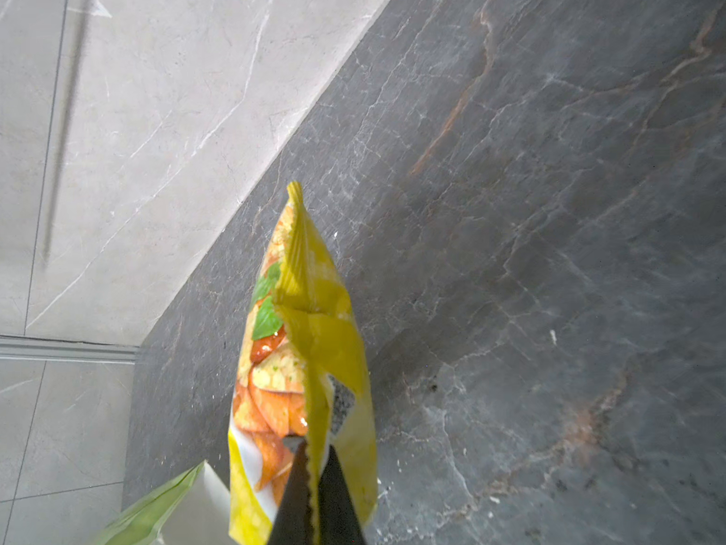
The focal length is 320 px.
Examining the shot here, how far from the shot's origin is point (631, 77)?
16.2 cm

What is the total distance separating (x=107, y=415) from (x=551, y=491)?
92.0 cm

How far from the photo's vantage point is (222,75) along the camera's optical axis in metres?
0.328

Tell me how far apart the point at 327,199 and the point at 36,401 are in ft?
2.728

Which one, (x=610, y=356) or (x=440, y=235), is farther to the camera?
(x=440, y=235)

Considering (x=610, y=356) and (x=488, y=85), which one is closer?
(x=610, y=356)

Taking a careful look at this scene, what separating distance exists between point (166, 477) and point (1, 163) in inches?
17.96

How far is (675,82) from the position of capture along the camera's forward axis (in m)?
0.152

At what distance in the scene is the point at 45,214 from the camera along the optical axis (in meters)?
0.395

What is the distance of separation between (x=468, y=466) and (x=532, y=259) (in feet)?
0.343

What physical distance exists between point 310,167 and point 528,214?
0.222m

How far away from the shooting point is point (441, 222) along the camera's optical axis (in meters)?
0.211

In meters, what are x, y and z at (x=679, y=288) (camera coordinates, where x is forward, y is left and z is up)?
(0.137, -0.116, -0.006)

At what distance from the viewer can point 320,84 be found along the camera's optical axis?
13.65 inches

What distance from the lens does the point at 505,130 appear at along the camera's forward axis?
19.7 cm

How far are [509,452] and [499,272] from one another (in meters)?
0.083

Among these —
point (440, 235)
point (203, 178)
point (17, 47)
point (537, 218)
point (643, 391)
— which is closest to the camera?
point (643, 391)

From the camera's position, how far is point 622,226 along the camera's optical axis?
0.152 meters

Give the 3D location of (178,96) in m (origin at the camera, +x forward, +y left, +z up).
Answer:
(0.330, 0.207, 0.185)

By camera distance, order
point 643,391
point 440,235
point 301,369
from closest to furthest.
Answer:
point 301,369 < point 643,391 < point 440,235

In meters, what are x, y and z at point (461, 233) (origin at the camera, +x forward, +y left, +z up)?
(0.201, -0.057, 0.021)

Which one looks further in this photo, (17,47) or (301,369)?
(17,47)

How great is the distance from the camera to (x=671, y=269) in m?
0.139
